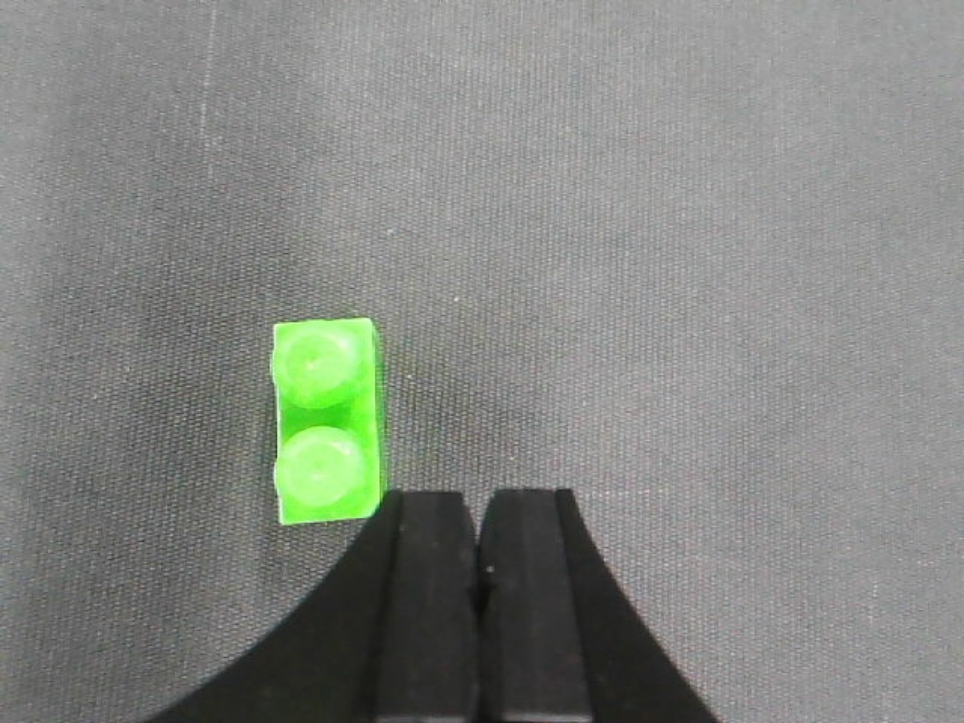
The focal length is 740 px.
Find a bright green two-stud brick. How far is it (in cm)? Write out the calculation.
Position in the image: (327, 424)
Endpoints: (325, 320), (331, 520)
Size in the image = √((331 − 325)² + (520 − 320)²) = 200 px
Real size ≈ 5.6 cm
Depth = focal length × real size / size in the image = 740 × 5.6 / 200 = 20.7 cm
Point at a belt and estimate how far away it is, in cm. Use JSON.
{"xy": [723, 226], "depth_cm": 27.2}
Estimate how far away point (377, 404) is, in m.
0.228
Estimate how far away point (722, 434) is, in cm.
26.1
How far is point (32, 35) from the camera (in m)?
0.270
